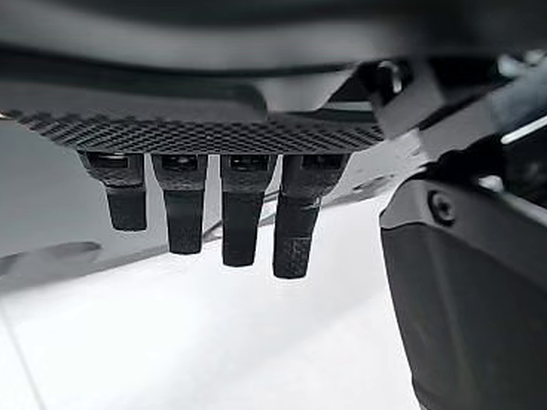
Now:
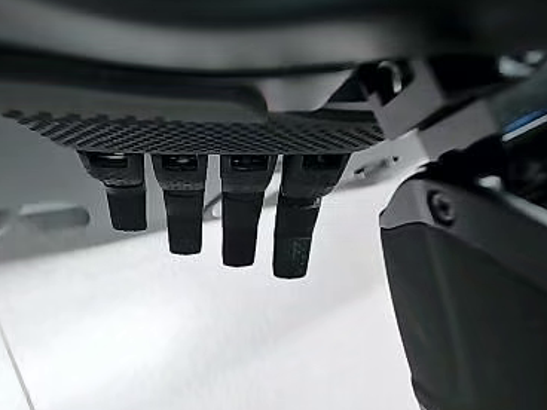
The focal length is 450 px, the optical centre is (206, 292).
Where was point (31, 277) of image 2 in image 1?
[47, 299]
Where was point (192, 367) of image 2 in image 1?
[198, 380]
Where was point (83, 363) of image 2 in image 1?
[97, 380]
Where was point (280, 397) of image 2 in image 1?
[282, 405]
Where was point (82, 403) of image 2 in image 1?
out of view
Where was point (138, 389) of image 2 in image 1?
[148, 403]
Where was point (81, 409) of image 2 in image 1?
out of view
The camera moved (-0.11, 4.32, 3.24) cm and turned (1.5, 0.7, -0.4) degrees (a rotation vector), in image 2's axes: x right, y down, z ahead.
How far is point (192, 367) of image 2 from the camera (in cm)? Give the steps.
Match in image 1: (198, 380)
Lens distortion: small
With the camera's turn undone = (198, 380) rotated by (-1.5, -0.7, 0.4) degrees = (192, 392)
Disparity in y = 392 - 367 = 25 px
Pixels from centre = 392 - 292 = 100 px
Depth = (focal length * move down - pixels from centre * move ahead) / disparity = (450 * 4.32 - 100 * 3.24) / 25 = (1944 - 324) / 25 = 1620 / 25 = 64.8 cm
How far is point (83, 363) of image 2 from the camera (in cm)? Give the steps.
Match in image 1: (97, 380)
Lens distortion: small
With the camera's turn undone = (97, 380) rotated by (-1.5, -0.7, 0.4) degrees = (90, 392)
Disparity in y = 392 - 363 = 29 px
Pixels from centre = 392 - 292 = 100 px
Depth = (focal length * move down - pixels from centre * move ahead) / disparity = (450 * 4.32 - 100 * 3.24) / 29 = (1944 - 324) / 29 = 1620 / 29 = 55.9 cm
